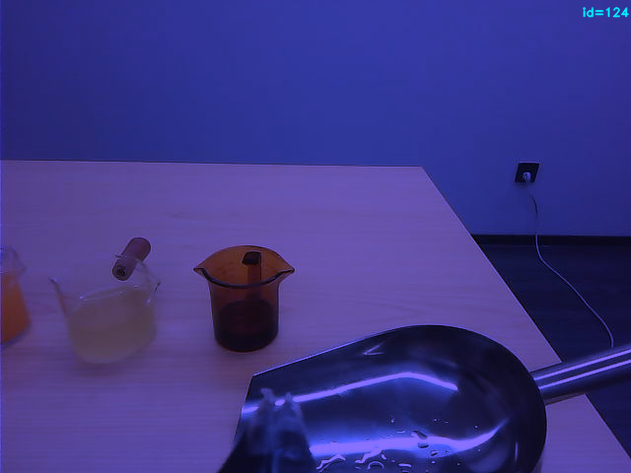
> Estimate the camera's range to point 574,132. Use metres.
I'd estimate 1.97 metres.
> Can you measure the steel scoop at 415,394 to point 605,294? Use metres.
roughly 1.94 metres
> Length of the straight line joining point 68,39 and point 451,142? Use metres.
Just about 1.51 metres.
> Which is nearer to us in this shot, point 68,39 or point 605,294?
It's point 68,39.
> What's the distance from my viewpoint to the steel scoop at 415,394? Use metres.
The camera is 0.27 metres from the steel scoop at 415,394.
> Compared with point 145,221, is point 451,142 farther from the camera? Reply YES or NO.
YES
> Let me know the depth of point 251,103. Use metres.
Somewhere near 1.75 metres.
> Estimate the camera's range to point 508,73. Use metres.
1.82 metres or so.
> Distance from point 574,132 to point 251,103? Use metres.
I'd say 1.40 metres.
